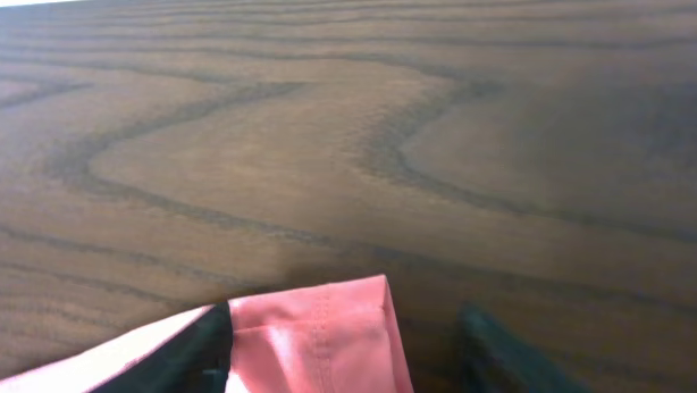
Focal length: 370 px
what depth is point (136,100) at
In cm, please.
The camera is 16.6 cm from point (136,100).

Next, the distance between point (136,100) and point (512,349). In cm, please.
Estimated: 17.6 cm.

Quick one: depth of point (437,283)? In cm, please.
About 10.6 cm from the camera.

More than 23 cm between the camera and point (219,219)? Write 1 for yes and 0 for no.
0

